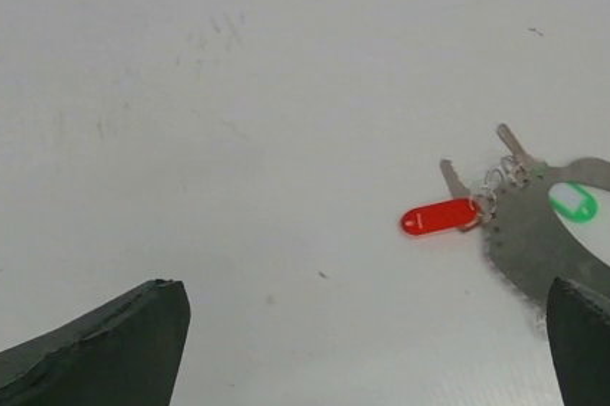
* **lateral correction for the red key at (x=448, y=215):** right
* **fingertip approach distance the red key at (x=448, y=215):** 18 centimetres
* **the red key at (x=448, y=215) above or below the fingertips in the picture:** above
